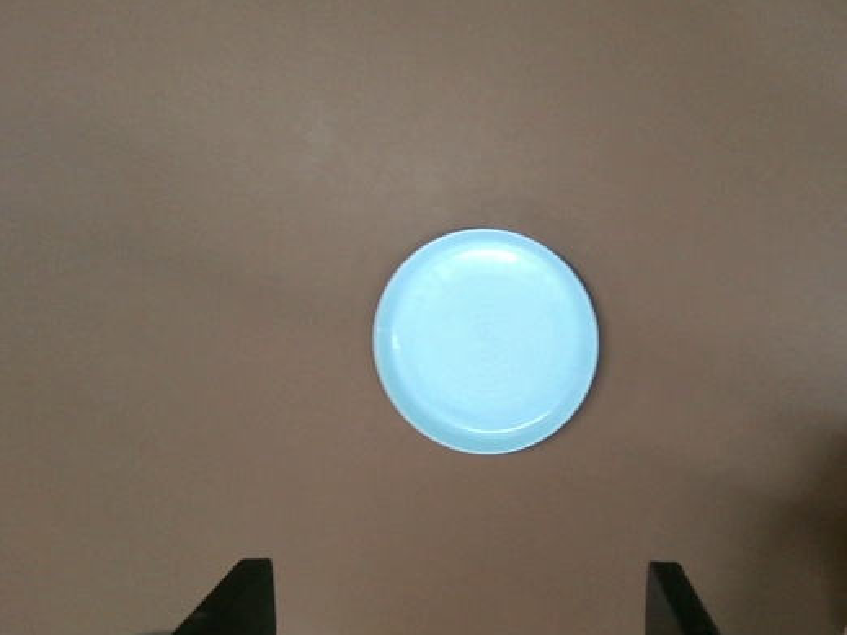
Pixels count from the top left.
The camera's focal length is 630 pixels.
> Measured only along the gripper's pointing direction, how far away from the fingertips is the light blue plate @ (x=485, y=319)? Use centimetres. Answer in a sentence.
Moving straight along its axis, the tool tip reaches the level of the light blue plate after 37.0 centimeters.
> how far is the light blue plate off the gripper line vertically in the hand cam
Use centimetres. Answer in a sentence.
In end-effector coordinates, the vertical delta from the gripper's pointing axis to the light blue plate is 6.2 centimeters up.
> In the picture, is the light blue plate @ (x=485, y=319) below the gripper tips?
No.
